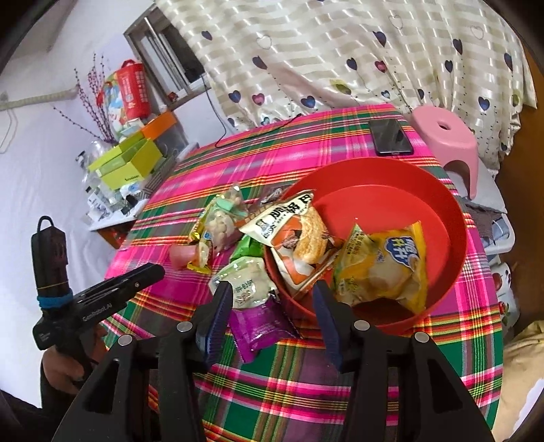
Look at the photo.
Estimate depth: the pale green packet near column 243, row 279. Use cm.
Around 23.4 cm.
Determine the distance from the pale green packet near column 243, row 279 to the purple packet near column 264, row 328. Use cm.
About 6.9 cm.
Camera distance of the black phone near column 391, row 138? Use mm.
I'd say 336 mm.
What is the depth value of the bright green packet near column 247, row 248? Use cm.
24.7 cm or so.
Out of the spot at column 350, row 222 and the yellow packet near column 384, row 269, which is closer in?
Should be the yellow packet near column 384, row 269.
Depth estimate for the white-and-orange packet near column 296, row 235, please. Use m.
Around 0.192 m.
